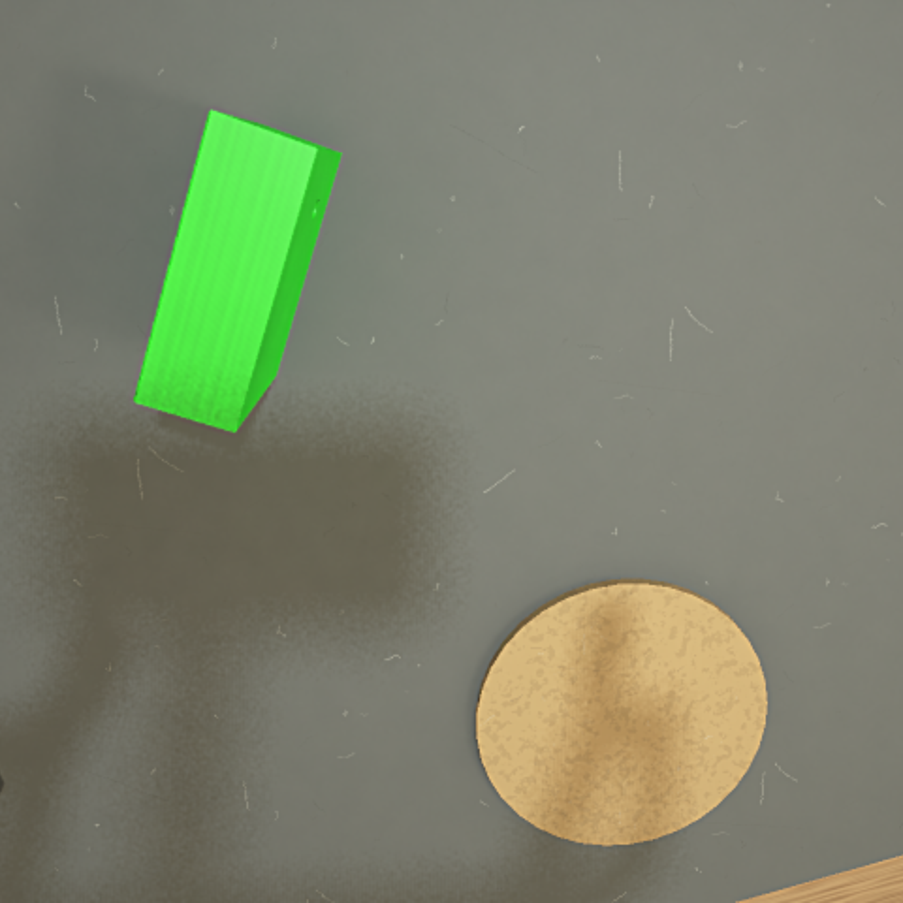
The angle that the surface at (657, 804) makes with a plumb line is 90°.
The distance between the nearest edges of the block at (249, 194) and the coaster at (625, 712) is 0.101 m.
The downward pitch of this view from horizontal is 74°.
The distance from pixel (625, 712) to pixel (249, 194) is 0.188 m.
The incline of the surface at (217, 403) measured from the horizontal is 0°.
